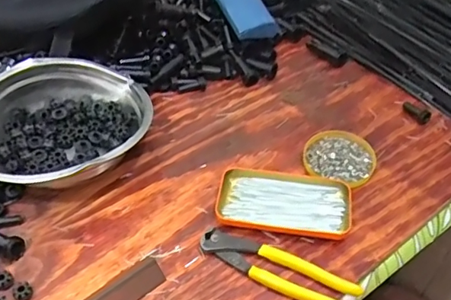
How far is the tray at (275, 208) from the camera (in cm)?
54.1
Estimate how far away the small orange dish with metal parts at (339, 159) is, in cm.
59.4
